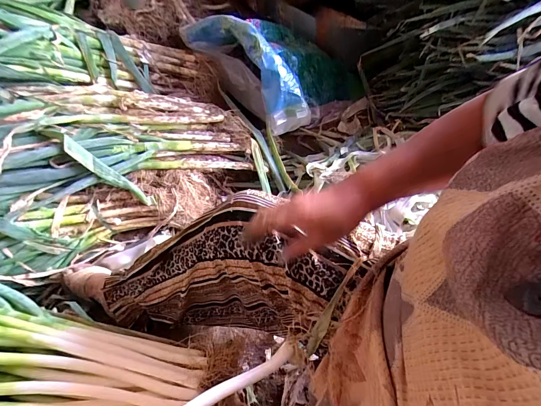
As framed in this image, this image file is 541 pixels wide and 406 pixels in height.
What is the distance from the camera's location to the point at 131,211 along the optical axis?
734 millimetres

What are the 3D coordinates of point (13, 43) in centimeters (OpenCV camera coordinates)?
(-56.4, -34.6, 71.7)

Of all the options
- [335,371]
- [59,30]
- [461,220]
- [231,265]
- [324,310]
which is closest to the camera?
[461,220]

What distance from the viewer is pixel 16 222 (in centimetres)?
66.8

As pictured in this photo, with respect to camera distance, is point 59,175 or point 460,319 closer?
point 460,319

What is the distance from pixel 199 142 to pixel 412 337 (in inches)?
26.84

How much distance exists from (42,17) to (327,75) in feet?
2.44

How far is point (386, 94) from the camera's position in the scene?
101.2 centimetres

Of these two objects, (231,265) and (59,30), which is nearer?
(231,265)

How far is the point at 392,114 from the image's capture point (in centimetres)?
94.8

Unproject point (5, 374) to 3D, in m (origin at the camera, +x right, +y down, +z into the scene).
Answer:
(-0.407, 0.265, 0.464)

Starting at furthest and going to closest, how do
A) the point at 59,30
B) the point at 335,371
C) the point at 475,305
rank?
the point at 59,30, the point at 335,371, the point at 475,305

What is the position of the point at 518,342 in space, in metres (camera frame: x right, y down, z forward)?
(0.107, 0.061, 0.128)

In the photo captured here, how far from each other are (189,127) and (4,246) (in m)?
0.48

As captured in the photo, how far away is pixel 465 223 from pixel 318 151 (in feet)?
2.49

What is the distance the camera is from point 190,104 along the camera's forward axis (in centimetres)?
83.2

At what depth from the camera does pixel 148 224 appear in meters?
0.77

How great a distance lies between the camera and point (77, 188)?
70.1 centimetres

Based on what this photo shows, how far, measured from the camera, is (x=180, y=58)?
2.864ft

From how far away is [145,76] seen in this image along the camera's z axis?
85.2 cm

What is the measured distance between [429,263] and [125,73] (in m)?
0.87

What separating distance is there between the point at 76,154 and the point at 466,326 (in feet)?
2.50

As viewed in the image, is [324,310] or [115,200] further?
[115,200]
